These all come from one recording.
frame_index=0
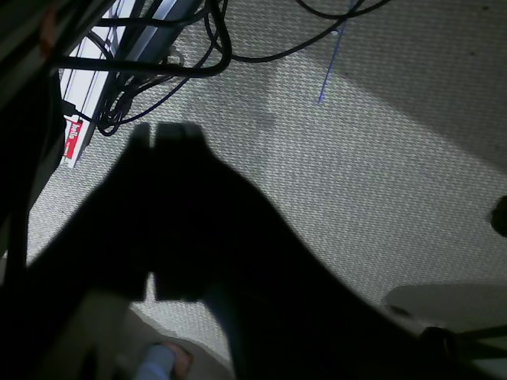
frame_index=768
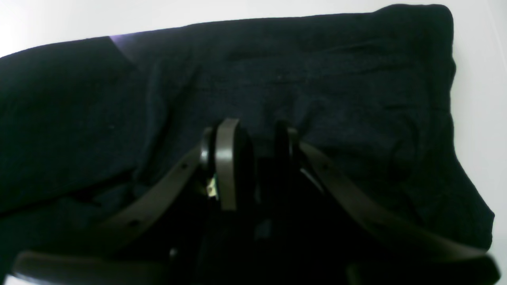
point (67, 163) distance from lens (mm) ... 144
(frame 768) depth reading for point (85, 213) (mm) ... 140
